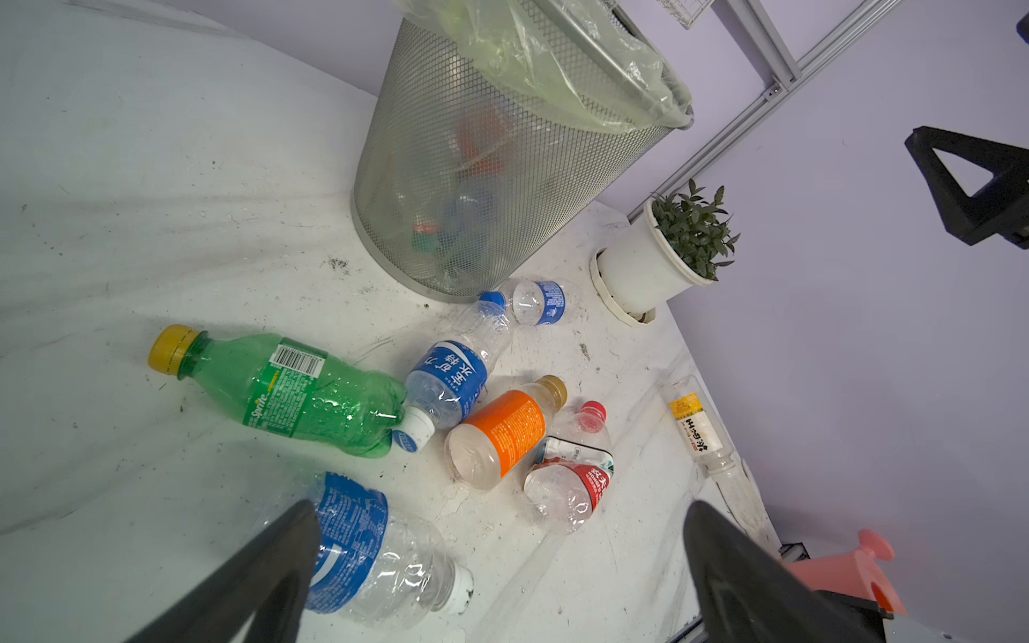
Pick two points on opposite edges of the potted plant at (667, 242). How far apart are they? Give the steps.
Physical span ≈ 14.9 cm
Edge pixels: (647, 200), (688, 287)
Span in pixels = √((688 - 647)² + (287 - 200)²) = 96 px
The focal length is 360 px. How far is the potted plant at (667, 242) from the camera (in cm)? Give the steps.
Distance = focal length · physical span / span in pixels = 360 · 14.9 / 96 = 55.9 cm
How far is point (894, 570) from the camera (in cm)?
56.2
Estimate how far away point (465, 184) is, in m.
0.307
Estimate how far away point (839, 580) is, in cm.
47.5
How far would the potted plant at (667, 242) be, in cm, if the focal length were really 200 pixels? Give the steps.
Distance = focal length · physical span / span in pixels = 200 · 14.9 / 96 = 31.0 cm
